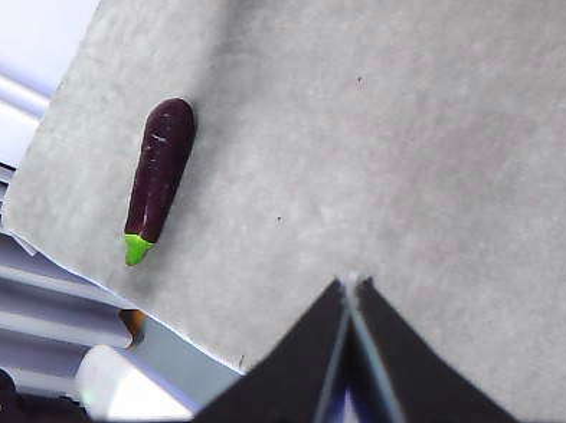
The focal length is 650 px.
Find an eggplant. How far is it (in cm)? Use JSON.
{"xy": [169, 134], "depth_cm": 64.4}
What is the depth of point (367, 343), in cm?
10.1
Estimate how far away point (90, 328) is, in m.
1.727
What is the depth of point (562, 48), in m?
0.444
